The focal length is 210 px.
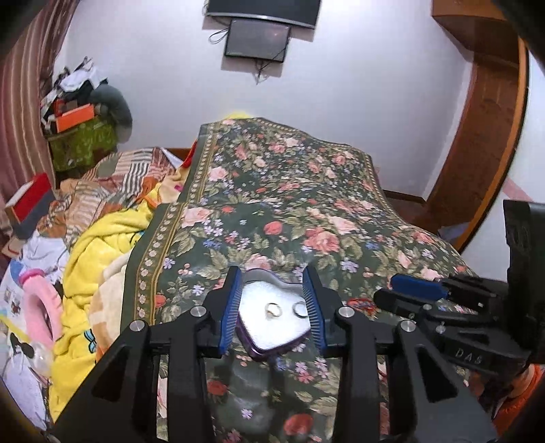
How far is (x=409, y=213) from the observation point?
6.003 ft

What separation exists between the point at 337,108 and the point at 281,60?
0.564m

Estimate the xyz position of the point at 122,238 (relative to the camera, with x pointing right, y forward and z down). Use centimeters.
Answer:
(-29.2, 32.6, 3.6)

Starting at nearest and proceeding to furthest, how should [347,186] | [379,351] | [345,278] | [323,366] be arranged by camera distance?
[379,351]
[323,366]
[345,278]
[347,186]

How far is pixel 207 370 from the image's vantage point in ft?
0.532

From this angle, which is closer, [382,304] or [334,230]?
[382,304]

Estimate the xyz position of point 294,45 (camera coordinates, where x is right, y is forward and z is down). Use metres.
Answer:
(0.142, 1.056, -1.181)

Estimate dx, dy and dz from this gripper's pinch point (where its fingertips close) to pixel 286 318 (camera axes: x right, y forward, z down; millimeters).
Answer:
(14, 77, 72)

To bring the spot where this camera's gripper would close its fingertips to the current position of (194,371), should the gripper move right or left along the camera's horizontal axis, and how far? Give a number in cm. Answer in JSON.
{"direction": "left", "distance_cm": 2.4}

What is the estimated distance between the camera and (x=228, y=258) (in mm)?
281

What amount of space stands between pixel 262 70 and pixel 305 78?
1.002 feet

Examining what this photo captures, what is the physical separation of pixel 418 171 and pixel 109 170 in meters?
2.550

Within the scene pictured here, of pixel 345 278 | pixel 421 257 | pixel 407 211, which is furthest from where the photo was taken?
pixel 407 211

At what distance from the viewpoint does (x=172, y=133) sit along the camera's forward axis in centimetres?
134.9

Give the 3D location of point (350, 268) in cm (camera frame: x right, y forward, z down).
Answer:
(11.3, 29.0, 7.1)

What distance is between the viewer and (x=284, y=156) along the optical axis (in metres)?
0.724

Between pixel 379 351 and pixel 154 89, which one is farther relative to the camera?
pixel 154 89

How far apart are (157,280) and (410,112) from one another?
2.072m

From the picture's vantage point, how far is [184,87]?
3.773 ft

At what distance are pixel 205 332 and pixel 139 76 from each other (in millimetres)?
1699

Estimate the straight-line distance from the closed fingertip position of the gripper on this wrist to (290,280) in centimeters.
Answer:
15.4

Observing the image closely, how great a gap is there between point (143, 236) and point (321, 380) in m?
0.320

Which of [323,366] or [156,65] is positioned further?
[156,65]

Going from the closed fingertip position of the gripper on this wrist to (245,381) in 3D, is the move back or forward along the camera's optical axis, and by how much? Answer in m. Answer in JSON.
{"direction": "forward", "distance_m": 0.027}

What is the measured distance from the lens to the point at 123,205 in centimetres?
58.3

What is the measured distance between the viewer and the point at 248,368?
0.170 m

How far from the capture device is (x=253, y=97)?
1283 mm
